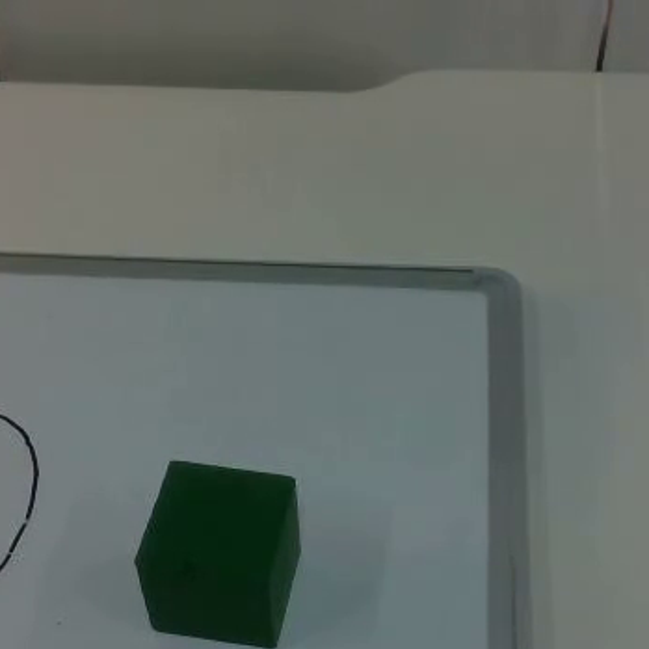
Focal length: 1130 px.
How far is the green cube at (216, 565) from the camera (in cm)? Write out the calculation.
Physical span: about 6.5 cm
Edge pixels: (206, 638), (230, 466)
Apparent span = sqrt((230 - 206)^2 + (638 - 466)^2) = 174 px
Depth = focal length * physical span / apparent span = 1130 * 6.5 / 174 = 42.2 cm
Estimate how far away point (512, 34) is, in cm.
71.0
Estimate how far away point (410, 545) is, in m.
0.46
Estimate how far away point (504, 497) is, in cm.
47.8
